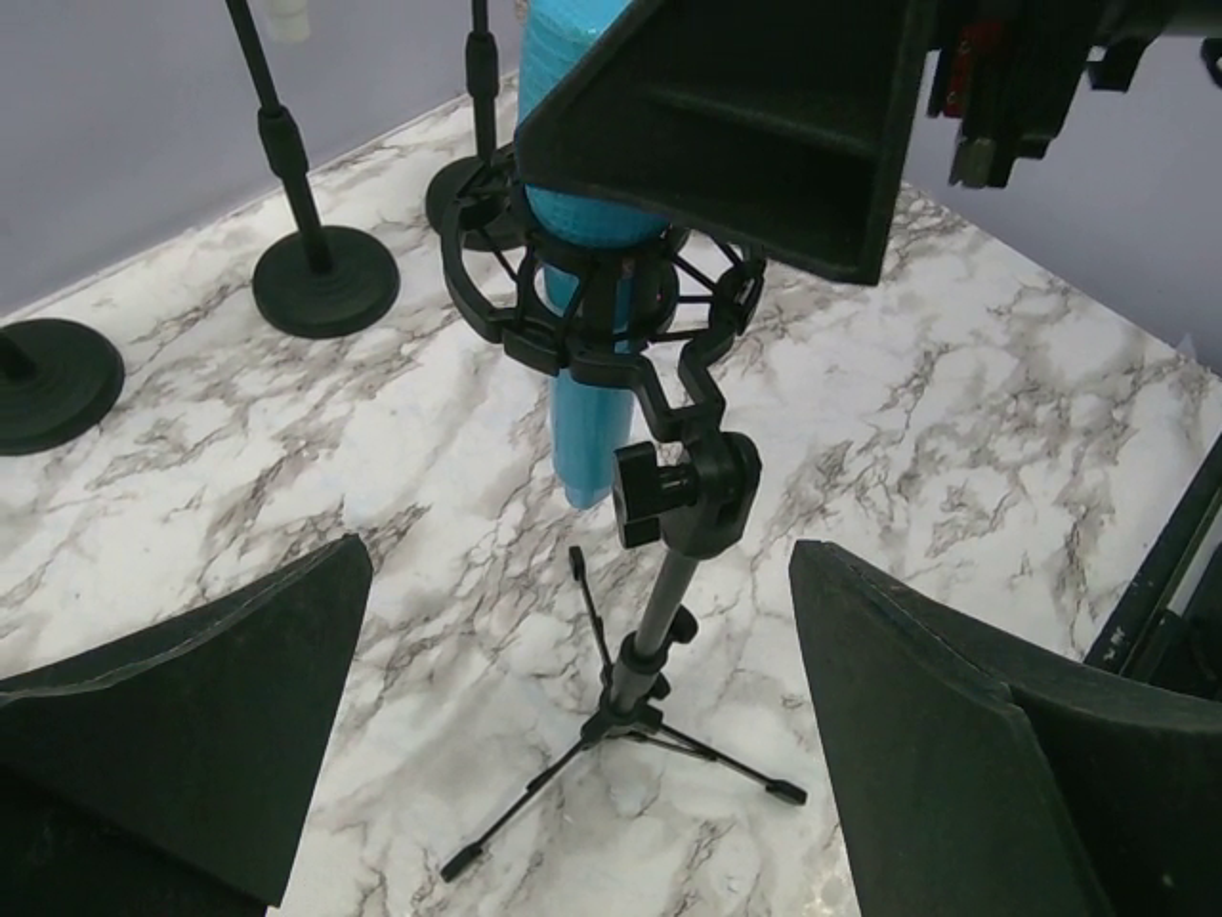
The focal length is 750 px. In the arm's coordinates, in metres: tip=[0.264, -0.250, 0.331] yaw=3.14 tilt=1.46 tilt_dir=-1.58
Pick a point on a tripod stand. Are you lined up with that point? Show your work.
Tripod stand: at (634, 682)
Where the gripper would land if lowered straight down: (557, 816)
Gap right in the picture ≈ 0.030 m
Gap up in the picture ≈ 0.035 m
Picture right, in the arm's axes = (cos(yaw), sin(yaw)) = (cos(3.14), sin(3.14)) = (-1.000, 0.002)
Picture up, in the arm's axes = (-sin(yaw), cos(yaw)) = (-0.002, -1.000)
Move = gap right * picture right + gap up * picture up = 0.030 * (-1.000, 0.002) + 0.035 * (-0.002, -1.000) = (-0.030, -0.035) m
Target = tip + move = (0.264, -0.250) + (-0.030, -0.035) = (0.234, -0.285) m
Length of the move = sqrt((-0.030)^2 + (-0.035)^2) = 0.046 m
Lined up (within 0.02 m)? 0.046 >= 0.02, so no
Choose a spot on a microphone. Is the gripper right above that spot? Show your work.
Microphone: at (592, 419)
Where the gripper would land if lowered straight down: (557, 816)
Gap right in the picture ≈ 0.005 m
Gap up in the picture ≈ 0.097 m
Picture right, in the arm's axes = (cos(yaw), sin(yaw)) = (cos(3.14), sin(3.14)) = (-1.000, 0.002)
Picture up, in the arm's axes = (-sin(yaw), cos(yaw)) = (-0.002, -1.000)
Move = gap right * picture right + gap up * picture up = 0.005 * (-1.000, 0.002) + 0.097 * (-0.002, -1.000) = (-0.005, -0.097) m
Target = tip + move = (0.264, -0.250) + (-0.005, -0.097) = (0.259, -0.347) m
Length of the move = sqrt((-0.005)^2 + (-0.097)^2) = 0.097 m
Lined up (within 0.02 m)? 0.097 >= 0.02, so no
